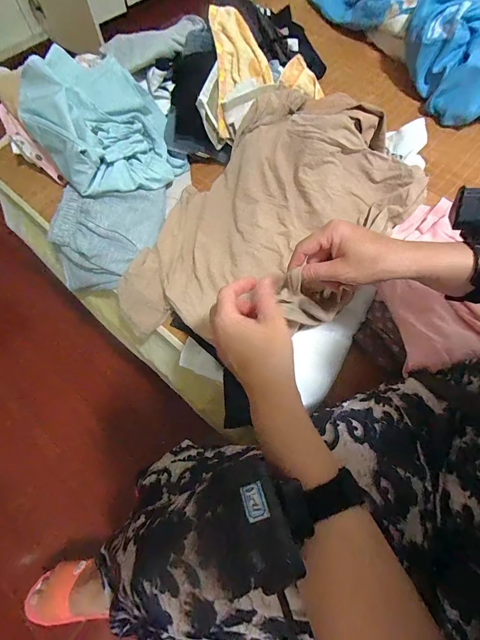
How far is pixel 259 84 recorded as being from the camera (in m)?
0.608

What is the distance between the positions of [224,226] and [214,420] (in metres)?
0.367

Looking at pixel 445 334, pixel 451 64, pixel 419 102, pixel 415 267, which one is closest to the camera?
pixel 415 267

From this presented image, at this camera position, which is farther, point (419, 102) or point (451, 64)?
point (419, 102)

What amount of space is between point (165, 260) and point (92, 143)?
242 mm

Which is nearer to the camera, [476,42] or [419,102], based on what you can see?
[476,42]

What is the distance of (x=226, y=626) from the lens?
0.229m

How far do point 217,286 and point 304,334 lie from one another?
6.46 inches

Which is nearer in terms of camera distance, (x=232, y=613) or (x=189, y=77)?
(x=232, y=613)

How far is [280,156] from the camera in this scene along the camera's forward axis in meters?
0.559

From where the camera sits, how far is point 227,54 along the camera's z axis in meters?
0.549

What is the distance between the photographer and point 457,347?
0.395 meters

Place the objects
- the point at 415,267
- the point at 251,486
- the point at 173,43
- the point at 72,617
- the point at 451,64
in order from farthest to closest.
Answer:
the point at 451,64
the point at 173,43
the point at 72,617
the point at 415,267
the point at 251,486

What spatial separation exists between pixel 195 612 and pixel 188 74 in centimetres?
74.7

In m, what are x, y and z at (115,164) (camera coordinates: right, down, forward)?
(-0.230, -0.289, 0.580)

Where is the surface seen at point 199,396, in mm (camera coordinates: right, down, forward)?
(-77, 145, 595)

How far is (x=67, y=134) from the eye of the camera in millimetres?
551

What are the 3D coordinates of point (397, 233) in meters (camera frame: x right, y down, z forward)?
(0.254, -0.139, 0.503)

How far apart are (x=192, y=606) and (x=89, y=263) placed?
52.2cm

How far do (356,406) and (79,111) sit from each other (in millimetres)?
668

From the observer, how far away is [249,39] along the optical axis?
0.583 meters

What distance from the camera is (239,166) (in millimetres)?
583

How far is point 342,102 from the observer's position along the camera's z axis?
568 millimetres
